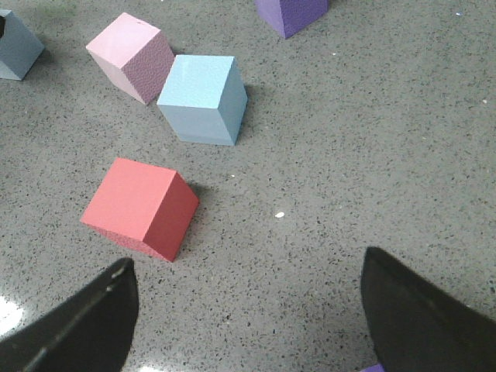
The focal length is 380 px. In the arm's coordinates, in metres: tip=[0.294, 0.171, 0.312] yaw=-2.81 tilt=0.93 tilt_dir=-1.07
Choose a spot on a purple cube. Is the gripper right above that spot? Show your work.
Purple cube: pixel (288, 15)
Spot straight below the gripper: (315, 358)
Gap right in the image ≈ 0.010 m (as if seen from straight overhead; perspective puts the point's pixel left of the landing spot)
Gap up in the image ≈ 0.330 m
Image right, in the arm's axes = (cos(yaw), sin(yaw)) = (cos(-2.81), sin(-2.81)) = (-0.946, -0.326)
Image up, in the arm's axes = (-sin(yaw), cos(yaw)) = (0.326, -0.946)
Move = gap right · image right + gap up · image up = 0.010 · (-0.946, -0.326) + 0.330 · (0.326, -0.946) = (0.098, -0.315) m
Goal = tip + move = (0.294, 0.171) + (0.098, -0.315) = (0.392, -0.144) m
Length of the move = √(0.098² + (-0.315)²) = 0.330 m
Lined up (within 0.02 m)? 0.330 ≥ 0.02, so no
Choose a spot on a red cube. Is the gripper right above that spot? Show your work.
Red cube: pixel (142, 207)
Spot straight below the gripper: (315, 358)
Gap right in the image ≈ -0.118 m
Gap up in the image ≈ 0.104 m
Image right, in the arm's axes = (cos(yaw), sin(yaw)) = (cos(-2.81), sin(-2.81)) = (-0.946, -0.326)
Image up, in the arm's axes = (-sin(yaw), cos(yaw)) = (0.326, -0.946)
Move = gap right · image right + gap up · image up = -0.118 · (-0.946, -0.326) + 0.104 · (0.326, -0.946) = (0.146, -0.060) m
Goal = tip + move = (0.294, 0.171) + (0.146, -0.060) = (0.440, 0.111) m
Length of the move = √(0.146² + (-0.060)²) = 0.158 m
Lined up (within 0.02 m)? 0.158 ≥ 0.02, so no
